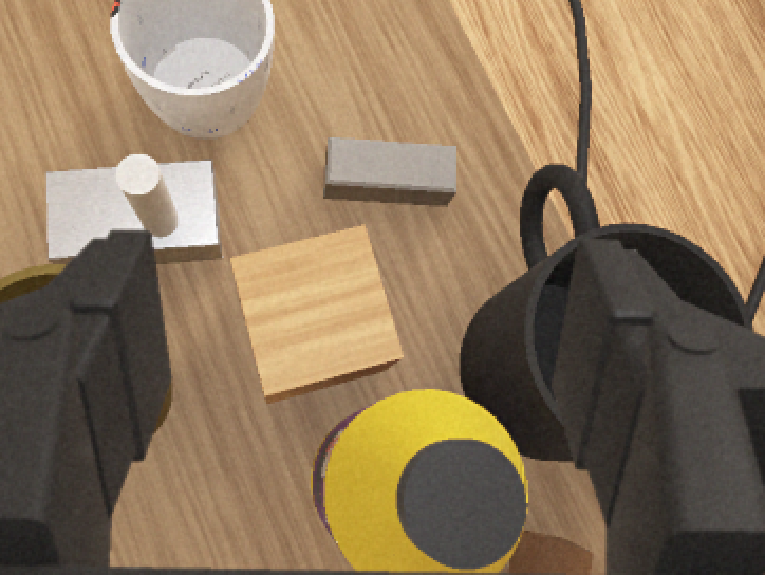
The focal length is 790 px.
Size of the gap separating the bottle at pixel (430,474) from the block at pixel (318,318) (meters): 0.014
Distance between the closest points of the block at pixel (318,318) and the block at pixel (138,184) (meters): 0.014
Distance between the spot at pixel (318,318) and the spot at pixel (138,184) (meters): 0.081
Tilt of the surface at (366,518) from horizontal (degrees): 61
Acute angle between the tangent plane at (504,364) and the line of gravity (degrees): 0
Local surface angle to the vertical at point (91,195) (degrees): 90
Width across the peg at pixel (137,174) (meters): 0.015
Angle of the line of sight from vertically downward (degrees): 14
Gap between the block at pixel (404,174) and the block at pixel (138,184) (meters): 0.048
